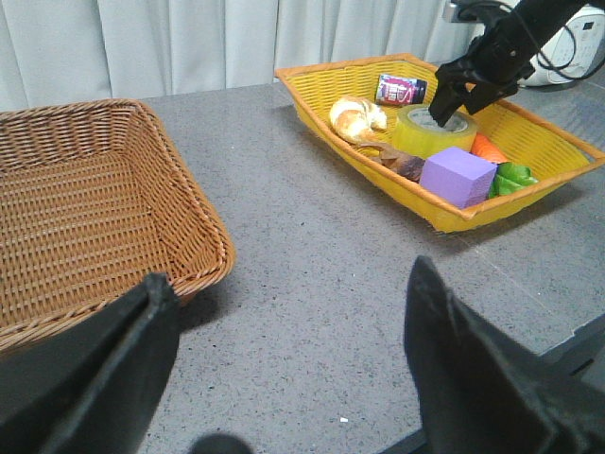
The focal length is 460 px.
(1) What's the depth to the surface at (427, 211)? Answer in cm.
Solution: 49.3 centimeters.
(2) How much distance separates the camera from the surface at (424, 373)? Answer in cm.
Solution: I'd say 10.0 centimeters.
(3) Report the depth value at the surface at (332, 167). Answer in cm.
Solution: 62.9 centimeters.
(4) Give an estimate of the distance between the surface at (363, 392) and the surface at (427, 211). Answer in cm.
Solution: I get 20.9 centimeters.
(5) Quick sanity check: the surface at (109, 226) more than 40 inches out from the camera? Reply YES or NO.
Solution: NO
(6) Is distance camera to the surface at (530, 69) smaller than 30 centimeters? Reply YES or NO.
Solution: NO
